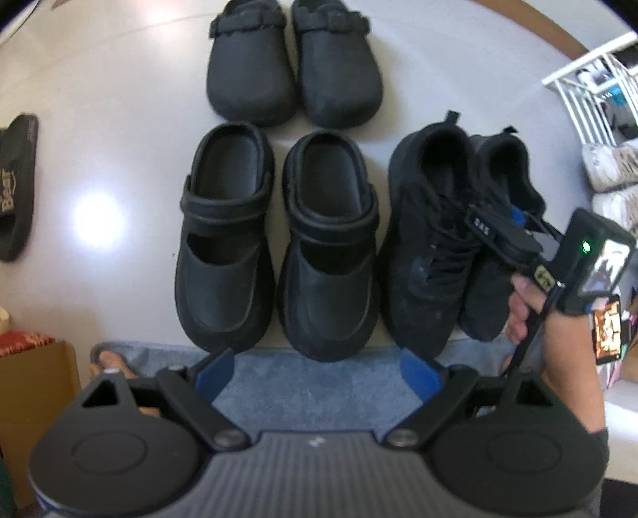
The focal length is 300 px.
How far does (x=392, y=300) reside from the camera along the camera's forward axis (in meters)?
0.33

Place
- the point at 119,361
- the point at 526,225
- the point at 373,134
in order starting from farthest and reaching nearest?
the point at 373,134, the point at 119,361, the point at 526,225

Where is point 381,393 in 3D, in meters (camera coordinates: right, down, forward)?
(0.087, 0.153, 0.374)

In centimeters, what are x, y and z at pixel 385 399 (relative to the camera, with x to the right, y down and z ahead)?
(9.5, 16.3, 37.5)

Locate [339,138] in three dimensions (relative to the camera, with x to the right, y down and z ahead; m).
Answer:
(0.025, -0.162, 0.309)

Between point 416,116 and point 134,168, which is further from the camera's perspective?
point 416,116

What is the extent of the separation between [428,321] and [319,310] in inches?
5.26

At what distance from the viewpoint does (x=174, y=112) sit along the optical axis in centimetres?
33.3

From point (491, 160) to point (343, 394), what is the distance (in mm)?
367

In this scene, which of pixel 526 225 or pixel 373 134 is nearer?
pixel 526 225

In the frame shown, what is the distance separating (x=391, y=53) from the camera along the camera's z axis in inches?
14.64

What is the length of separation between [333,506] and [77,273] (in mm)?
446

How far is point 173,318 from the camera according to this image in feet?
1.11

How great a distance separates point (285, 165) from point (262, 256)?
0.11m

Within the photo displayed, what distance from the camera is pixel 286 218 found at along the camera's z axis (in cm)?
35.6

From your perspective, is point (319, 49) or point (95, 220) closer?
point (319, 49)

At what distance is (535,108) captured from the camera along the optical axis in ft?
1.36

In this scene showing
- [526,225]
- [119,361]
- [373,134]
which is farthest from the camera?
[373,134]

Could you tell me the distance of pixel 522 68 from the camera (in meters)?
0.41

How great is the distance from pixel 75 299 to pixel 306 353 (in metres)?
0.34

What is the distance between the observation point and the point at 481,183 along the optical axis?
0.30m

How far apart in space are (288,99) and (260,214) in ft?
0.54

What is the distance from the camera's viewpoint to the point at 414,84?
1.237 feet
